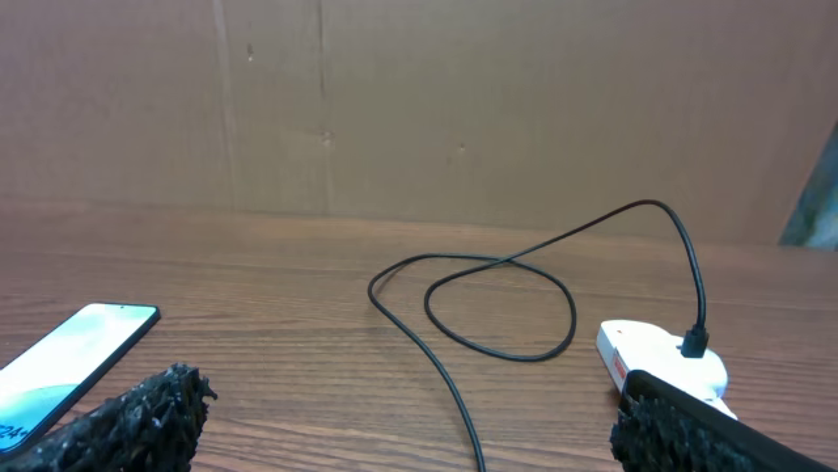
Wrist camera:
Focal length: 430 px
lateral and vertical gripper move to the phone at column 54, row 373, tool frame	Left: 28.3 cm / down: 16.4 cm
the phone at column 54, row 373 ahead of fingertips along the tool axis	18.0 cm
